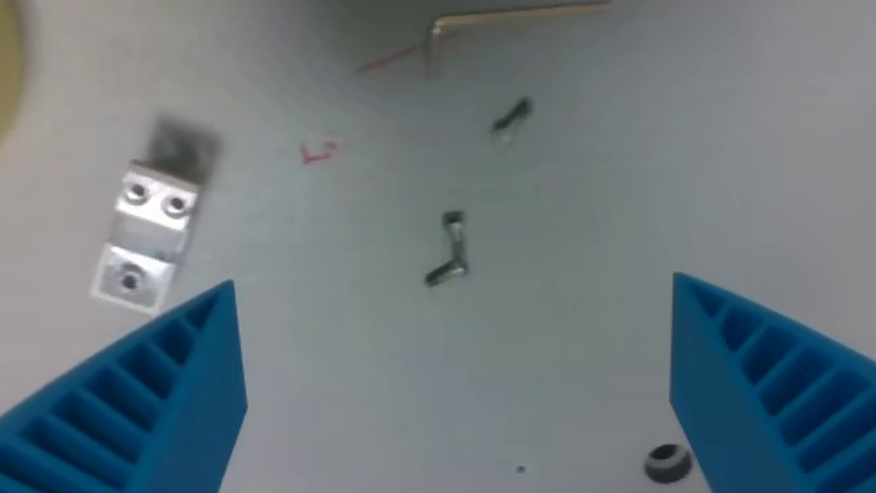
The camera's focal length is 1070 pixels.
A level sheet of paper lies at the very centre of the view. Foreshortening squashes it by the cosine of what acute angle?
~25 deg
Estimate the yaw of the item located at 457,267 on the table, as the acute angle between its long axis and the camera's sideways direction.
~75 deg
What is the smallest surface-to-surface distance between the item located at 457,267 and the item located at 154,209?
~8.0 centimeters
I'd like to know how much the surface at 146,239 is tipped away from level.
~14 deg
